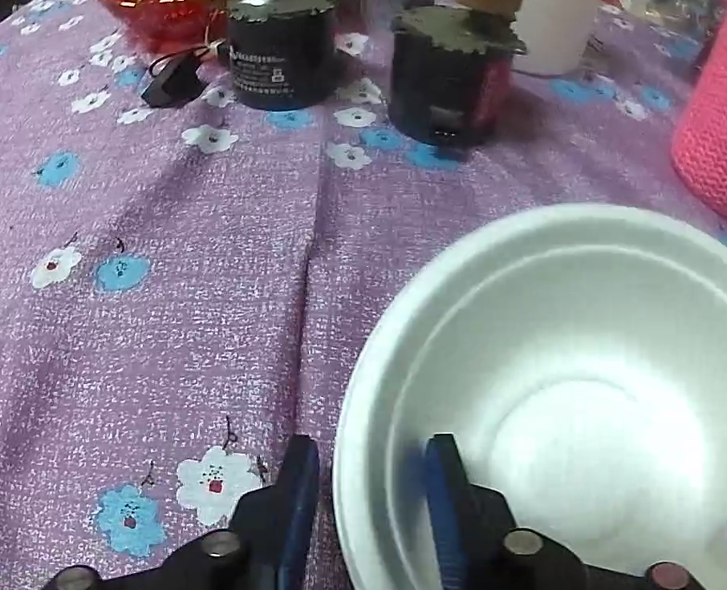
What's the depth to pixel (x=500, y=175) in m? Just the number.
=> 0.211
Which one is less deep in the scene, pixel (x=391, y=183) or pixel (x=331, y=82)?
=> pixel (x=391, y=183)
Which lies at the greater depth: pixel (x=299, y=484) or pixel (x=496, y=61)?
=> pixel (x=496, y=61)
